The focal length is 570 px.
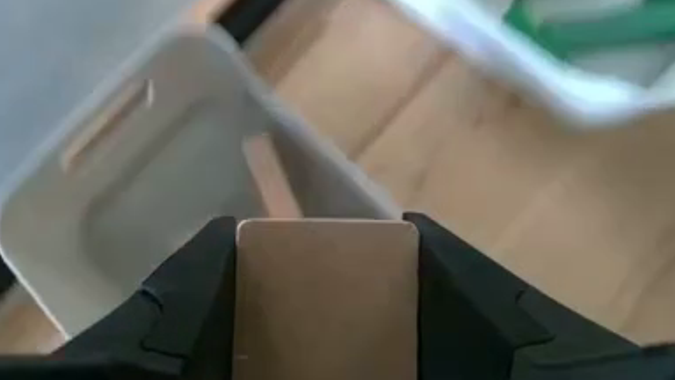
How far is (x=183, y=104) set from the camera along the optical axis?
30.3 centimetres

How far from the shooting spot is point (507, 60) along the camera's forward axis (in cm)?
29.2

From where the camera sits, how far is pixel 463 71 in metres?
0.324

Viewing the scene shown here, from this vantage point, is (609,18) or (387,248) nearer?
(387,248)

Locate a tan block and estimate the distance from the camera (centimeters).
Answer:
[326, 310], 8.4 centimeters

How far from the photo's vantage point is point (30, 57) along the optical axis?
3.474 ft

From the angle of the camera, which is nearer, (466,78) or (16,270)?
(16,270)

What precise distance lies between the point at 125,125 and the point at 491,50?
0.188 m

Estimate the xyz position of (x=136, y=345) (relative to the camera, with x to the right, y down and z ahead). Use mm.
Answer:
(-22, 17, 60)

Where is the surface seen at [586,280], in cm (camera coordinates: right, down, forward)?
(12.3, 4.4, 30.5)

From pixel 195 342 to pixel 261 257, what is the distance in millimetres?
23

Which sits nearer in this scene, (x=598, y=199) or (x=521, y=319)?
(x=521, y=319)

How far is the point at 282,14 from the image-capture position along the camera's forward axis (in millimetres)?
334

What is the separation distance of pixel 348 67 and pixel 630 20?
142mm

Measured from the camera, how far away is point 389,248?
0.087 meters

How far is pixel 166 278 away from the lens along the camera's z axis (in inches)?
3.00

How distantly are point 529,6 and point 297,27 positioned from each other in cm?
13.0

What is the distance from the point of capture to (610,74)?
314 mm
